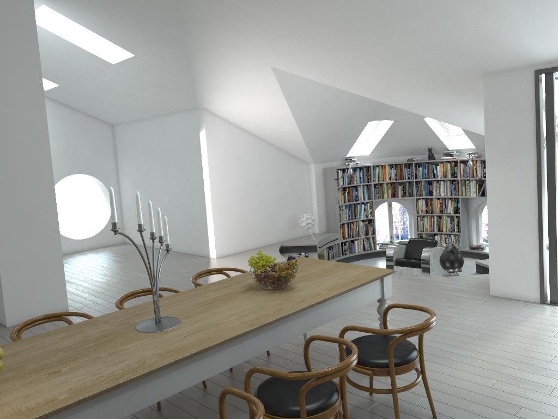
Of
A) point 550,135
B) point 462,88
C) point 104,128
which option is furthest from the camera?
point 104,128

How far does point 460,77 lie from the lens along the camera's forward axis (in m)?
5.40

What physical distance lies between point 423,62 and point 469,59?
49cm

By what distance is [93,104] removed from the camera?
9.43 m

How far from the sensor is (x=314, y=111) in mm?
7909

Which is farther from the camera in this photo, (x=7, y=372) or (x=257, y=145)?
(x=257, y=145)

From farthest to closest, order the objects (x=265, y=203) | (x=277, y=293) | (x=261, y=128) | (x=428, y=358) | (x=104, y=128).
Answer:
(x=104, y=128)
(x=265, y=203)
(x=261, y=128)
(x=428, y=358)
(x=277, y=293)

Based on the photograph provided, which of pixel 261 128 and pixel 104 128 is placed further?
pixel 104 128

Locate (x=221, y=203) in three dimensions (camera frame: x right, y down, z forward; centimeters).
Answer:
(-102, 15, 854)

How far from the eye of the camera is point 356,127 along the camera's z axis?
9379 millimetres

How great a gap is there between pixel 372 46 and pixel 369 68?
0.50 m

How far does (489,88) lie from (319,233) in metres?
5.56

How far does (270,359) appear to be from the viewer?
4179 millimetres

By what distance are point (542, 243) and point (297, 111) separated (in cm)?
402

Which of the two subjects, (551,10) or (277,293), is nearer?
(277,293)

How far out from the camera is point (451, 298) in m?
5.44

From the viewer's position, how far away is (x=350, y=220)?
1032 centimetres

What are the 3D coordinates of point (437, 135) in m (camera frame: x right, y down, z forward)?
(3.26, -1.22, 9.90)

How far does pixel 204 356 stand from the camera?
99.9 inches

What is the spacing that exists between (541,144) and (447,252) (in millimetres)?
2235

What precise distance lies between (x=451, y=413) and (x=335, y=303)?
1.02m

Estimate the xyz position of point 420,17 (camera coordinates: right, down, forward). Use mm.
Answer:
(1321, -1658, 4511)

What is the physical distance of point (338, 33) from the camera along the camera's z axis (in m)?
5.07
